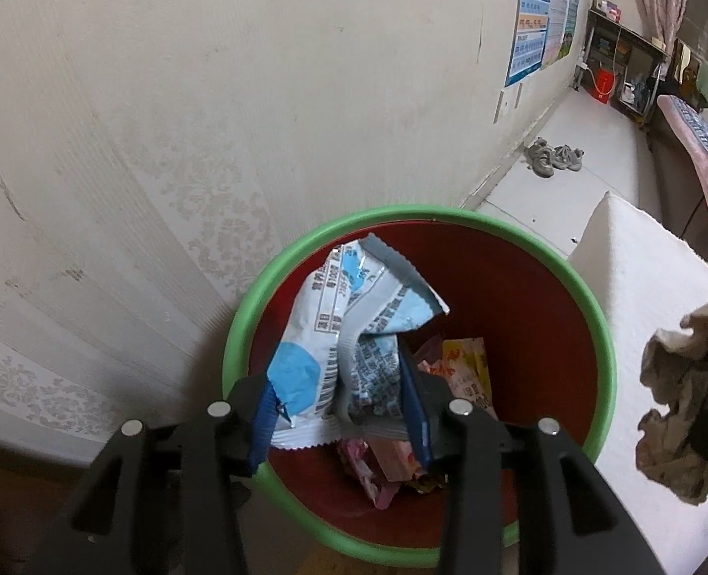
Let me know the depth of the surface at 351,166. Maybe 33.4 cm.
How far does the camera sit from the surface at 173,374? I'd say 30.4 cm.
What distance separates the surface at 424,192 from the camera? 53.0 cm.
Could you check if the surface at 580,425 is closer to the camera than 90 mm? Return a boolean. False
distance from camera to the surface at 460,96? 41.6 cm or so.
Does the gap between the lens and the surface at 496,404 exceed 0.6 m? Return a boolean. False
